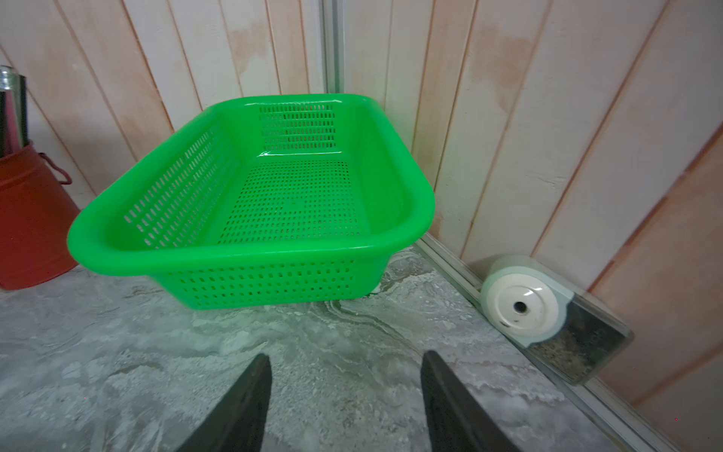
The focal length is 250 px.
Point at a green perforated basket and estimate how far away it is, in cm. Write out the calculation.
Location: (273, 281)
Opposite edges: (79, 215), (431, 188)
Size in pixels = sqrt((431 - 79)^2 + (215 - 188)^2) = 353 px
True size: about 26.9 cm
Distance = focal length * true size / size in pixels = 250 * 26.9 / 353 = 19.1 cm
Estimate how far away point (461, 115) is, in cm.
28.5
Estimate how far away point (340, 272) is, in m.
0.199
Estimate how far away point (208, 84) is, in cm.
41.1
